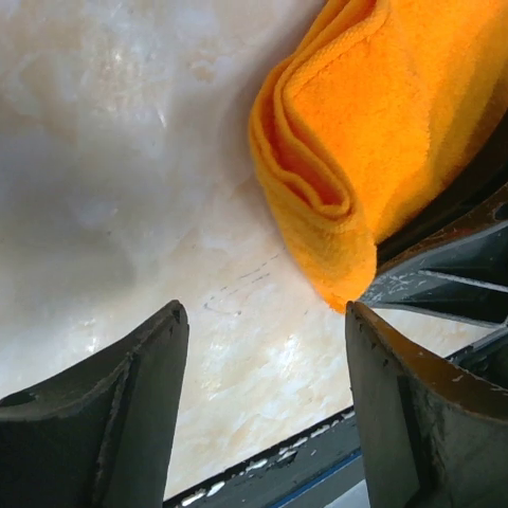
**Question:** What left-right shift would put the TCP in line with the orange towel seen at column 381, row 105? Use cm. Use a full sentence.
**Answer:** The sideways correction needed to align the end effector with the orange towel seen at column 381, row 105 is 4.3 centimetres to the right.

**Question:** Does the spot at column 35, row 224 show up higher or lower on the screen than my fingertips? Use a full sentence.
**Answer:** In the image, the spot at column 35, row 224 appears higher than the fingertips.

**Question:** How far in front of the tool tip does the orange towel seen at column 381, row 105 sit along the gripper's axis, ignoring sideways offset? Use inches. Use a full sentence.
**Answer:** The forward offset of the orange towel seen at column 381, row 105 from the gripper's fingertips along the approach axis is 2.8 inches.

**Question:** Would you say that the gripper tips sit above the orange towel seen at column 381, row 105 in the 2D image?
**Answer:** No.

